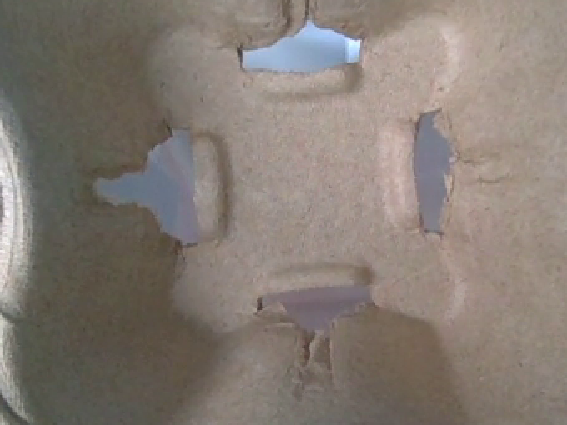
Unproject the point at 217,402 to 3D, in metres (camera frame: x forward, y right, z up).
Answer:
(0.102, -0.010, -0.030)

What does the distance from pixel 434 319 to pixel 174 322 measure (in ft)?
0.151

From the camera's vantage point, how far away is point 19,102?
0.295 ft

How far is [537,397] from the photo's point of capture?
91 millimetres

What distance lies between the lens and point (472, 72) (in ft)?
0.341

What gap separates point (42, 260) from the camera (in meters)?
0.091

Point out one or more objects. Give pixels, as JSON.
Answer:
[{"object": "brown pulp tray", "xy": [287, 132]}]

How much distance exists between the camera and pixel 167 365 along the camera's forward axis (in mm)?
108

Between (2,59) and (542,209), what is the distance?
2.98 inches

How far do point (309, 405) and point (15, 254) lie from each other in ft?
0.153

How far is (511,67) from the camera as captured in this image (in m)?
0.097

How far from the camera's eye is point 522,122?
0.097 meters

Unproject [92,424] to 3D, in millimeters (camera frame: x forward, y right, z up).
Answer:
(96, -28, -31)

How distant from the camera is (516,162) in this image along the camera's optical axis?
0.098 metres
